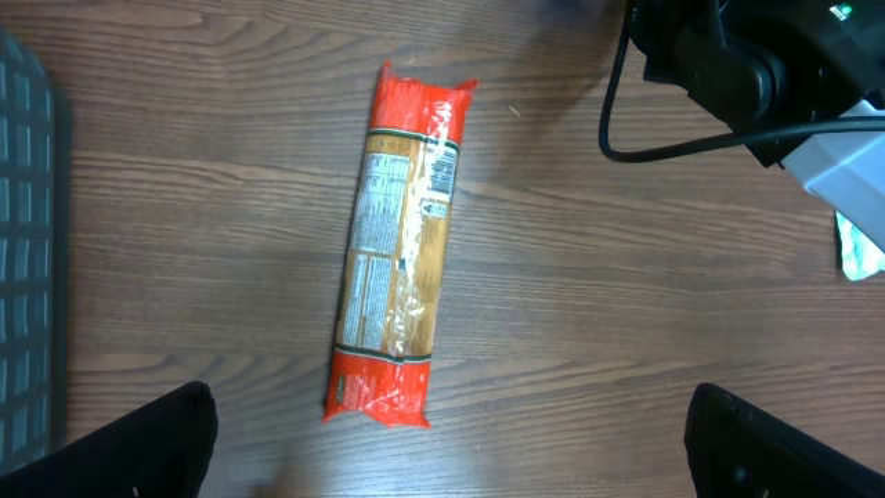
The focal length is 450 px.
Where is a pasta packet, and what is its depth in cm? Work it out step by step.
Pixel: (379, 381)
Edges: (376, 420), (423, 83)
Apparent span = √((423 − 376)² + (420 − 83)²) = 340 px
Real span ≈ 27.7 cm
Depth = focal length × real span / apparent span = 450 × 27.7 / 340 = 36.7 cm
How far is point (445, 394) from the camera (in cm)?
41.0
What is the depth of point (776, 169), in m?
0.470
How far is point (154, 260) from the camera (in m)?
0.365
